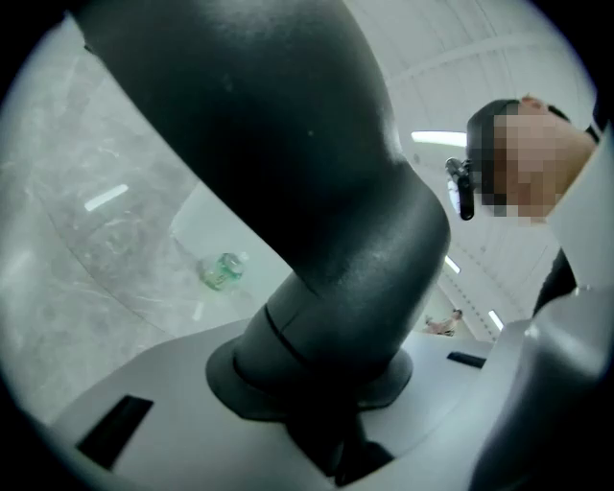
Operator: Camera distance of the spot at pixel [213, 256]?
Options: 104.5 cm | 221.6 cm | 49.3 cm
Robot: 49.3 cm
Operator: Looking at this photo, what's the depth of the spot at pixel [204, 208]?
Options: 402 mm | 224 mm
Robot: 402 mm
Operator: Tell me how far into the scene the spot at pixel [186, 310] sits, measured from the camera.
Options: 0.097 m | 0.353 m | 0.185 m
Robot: 0.353 m
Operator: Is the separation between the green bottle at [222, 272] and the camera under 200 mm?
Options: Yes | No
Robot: No
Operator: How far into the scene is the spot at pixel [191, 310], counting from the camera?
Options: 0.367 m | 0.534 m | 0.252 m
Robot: 0.367 m
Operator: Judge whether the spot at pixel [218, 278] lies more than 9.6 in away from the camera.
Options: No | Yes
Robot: Yes
